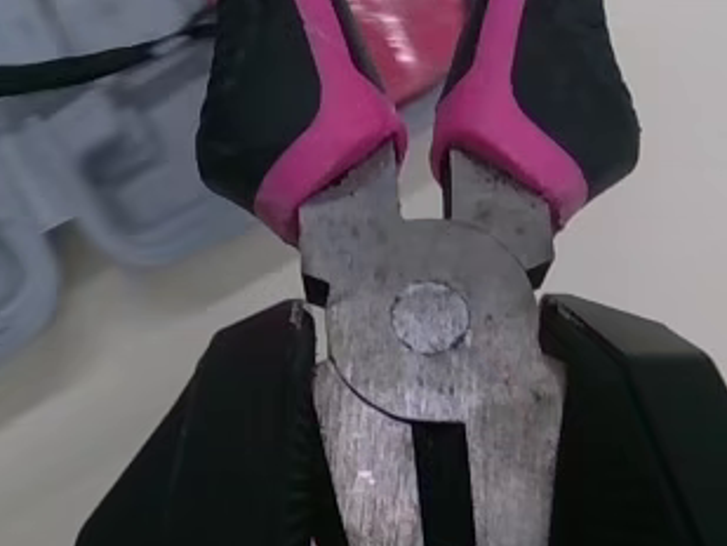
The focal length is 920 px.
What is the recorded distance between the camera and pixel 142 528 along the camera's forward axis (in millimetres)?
65

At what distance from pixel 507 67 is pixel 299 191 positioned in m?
0.025

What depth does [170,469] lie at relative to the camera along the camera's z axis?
6.8cm

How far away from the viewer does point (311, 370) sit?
0.280ft

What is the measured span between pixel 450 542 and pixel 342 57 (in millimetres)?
50

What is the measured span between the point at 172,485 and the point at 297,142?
4.1 centimetres

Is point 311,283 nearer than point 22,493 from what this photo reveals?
Yes

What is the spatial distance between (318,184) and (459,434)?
29mm

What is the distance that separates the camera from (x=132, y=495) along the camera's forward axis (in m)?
0.068

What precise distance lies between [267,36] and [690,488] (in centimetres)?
6.3

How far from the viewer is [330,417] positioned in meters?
0.084

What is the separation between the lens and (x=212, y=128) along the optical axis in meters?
0.098

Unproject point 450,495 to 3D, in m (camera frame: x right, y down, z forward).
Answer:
(0.008, 0.019, 0.081)

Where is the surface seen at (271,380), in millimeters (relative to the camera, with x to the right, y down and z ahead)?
(-8, 9, 76)

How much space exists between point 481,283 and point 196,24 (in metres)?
0.158

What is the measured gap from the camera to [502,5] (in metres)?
0.099

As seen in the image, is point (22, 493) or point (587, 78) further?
point (22, 493)

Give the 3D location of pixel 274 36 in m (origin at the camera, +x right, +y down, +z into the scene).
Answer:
(-0.010, -0.025, 0.099)

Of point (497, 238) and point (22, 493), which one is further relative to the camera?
point (22, 493)

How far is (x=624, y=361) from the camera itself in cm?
7.5

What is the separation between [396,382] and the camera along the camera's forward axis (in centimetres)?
8.5
